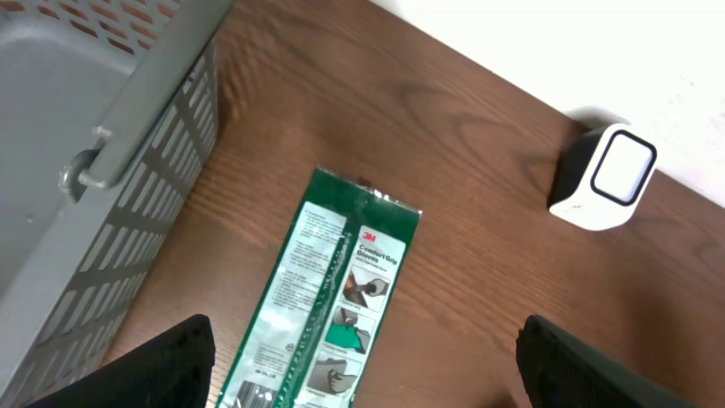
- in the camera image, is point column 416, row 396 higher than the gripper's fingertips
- No.
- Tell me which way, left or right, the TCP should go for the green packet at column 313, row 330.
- Left.
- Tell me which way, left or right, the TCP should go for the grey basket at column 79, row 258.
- Left.
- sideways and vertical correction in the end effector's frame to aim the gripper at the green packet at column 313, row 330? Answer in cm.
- Left 5.5 centimetres / down 22.3 centimetres.
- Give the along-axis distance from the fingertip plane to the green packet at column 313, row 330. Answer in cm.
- 22.4 centimetres.
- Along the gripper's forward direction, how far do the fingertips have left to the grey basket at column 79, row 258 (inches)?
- 2.3 inches.
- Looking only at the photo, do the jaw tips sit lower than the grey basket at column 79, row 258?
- Yes.
